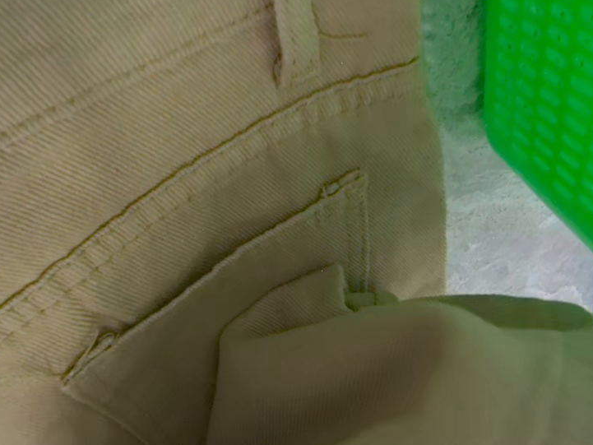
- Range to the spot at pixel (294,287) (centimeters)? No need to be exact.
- 20 cm
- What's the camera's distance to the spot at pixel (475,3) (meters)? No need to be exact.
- 0.22 m
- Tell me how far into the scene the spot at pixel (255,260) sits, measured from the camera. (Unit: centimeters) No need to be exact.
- 18 cm
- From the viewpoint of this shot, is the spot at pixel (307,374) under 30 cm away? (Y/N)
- Y
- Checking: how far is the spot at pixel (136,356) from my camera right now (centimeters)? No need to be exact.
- 17 cm
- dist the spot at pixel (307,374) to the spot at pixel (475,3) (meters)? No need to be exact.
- 0.14 m
